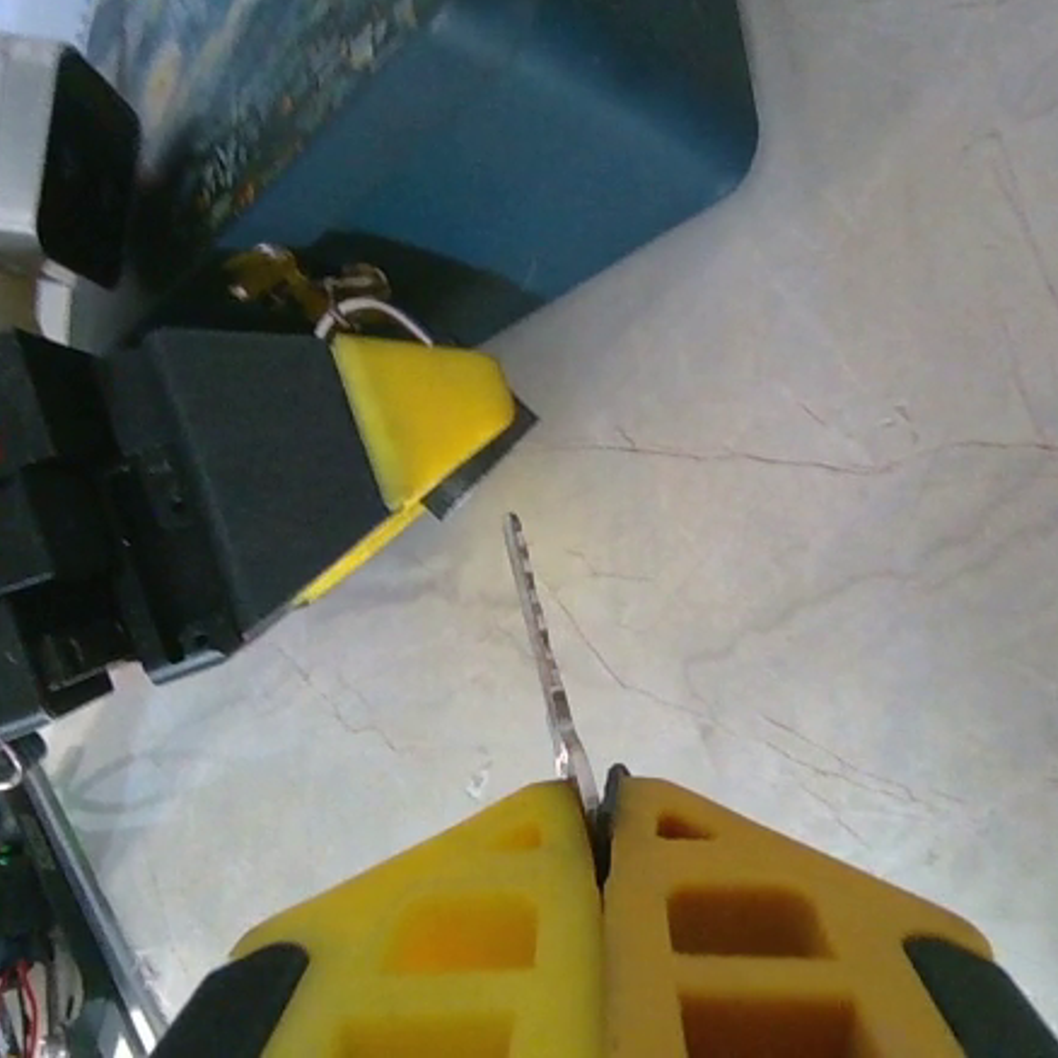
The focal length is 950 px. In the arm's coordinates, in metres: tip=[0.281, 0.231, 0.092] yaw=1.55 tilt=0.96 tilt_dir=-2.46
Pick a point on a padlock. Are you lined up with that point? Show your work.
Padlock: at (361, 317)
Going straight down, the gripper lands at: (951, 776)
Gap right in the image: about -0.093 m
Gap up in the image: about 0.090 m
Image right, in the arm's axes = (cos(yaw), sin(yaw)) = (cos(1.55), sin(1.55)) = (0.021, 1.000)
Image up, in the arm's axes = (-sin(yaw), cos(yaw)) = (-1.000, 0.021)
Move = gap right * image right + gap up * image up = -0.093 * (0.021, 1.000) + 0.090 * (-1.000, 0.021) = (-0.092, -0.091) m
Goal = tip + move = (0.281, 0.231) + (-0.092, -0.091) = (0.189, 0.140) m
Length of the move = sqrt((-0.092)^2 + (-0.091)^2) = 0.129 m
Lined up (within 0.02 m)? 0.129 >= 0.02, so no
